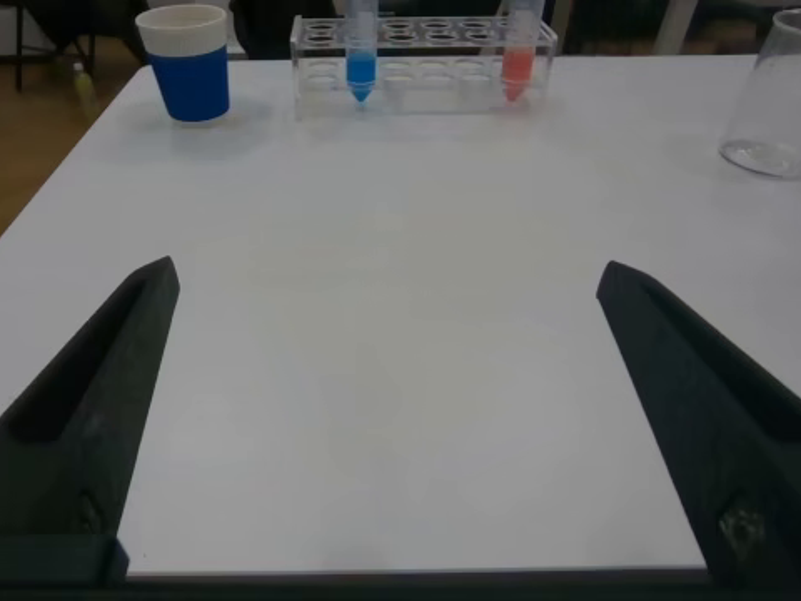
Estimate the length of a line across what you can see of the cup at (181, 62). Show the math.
Real span ~ 6.4 cm
Edge pixels: (150, 64), (226, 61)
Span in pixels = sqrt((226 - 150)**2 + (64 - 61)**2) = 76 px
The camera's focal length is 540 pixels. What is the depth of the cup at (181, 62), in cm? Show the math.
Depth = focal length * real span / span in pixels = 540 * 6.4 / 76 = 45.5 cm
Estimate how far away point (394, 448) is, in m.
0.252
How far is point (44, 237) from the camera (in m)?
0.378
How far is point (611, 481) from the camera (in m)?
0.238
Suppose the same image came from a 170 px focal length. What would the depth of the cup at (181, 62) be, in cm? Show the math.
Depth = focal length * real span / span in pixels = 170 * 6.4 / 76 = 14.3 cm
